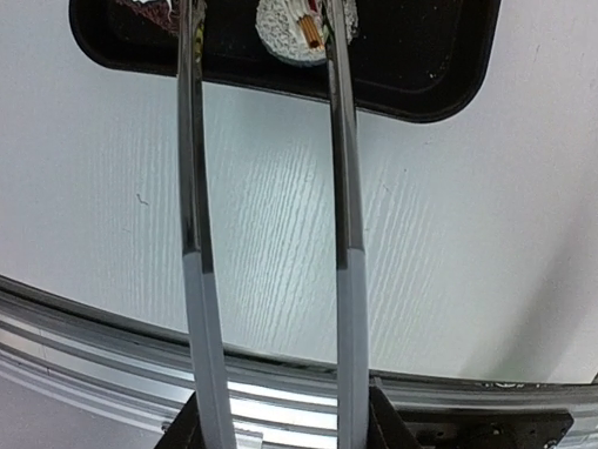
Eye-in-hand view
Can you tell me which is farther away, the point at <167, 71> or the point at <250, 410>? The point at <250, 410>
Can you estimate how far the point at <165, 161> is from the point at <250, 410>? 20.7 cm
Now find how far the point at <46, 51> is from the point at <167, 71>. 10.5 cm
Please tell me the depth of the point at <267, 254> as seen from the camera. 26.5 cm
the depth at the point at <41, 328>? 29.1 cm
